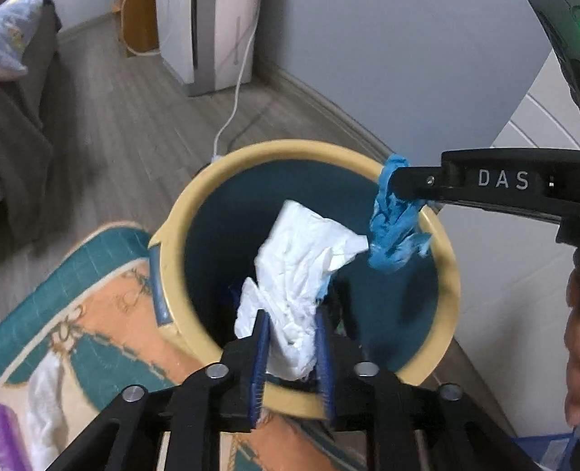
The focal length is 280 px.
Input: Measure how far point (347, 399) and point (352, 206) are from each other. Answer in centimeters. Write numbers in words.
Output: Twenty-eight centimetres
Input: How far is the yellow-rimmed bin at (185, 217) to point (452, 50)? Answer in centimeters. Write numbers in words. (Use "skip" if it's out of view.)
Output: Fifty-three centimetres
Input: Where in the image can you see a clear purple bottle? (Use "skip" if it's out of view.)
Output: skip
Input: Depth of point (480, 185) from the viewer? Answer in centimeters. Write numbers in words.
Output: Seven centimetres
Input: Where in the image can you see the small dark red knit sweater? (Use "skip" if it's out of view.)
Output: skip
